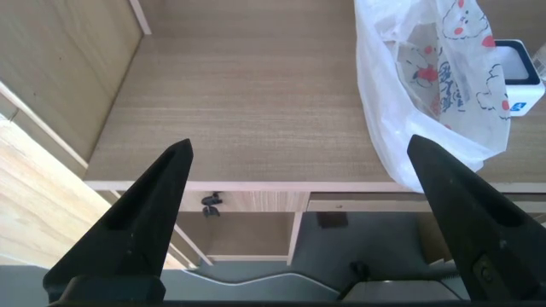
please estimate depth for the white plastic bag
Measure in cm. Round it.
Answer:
49 centimeters.
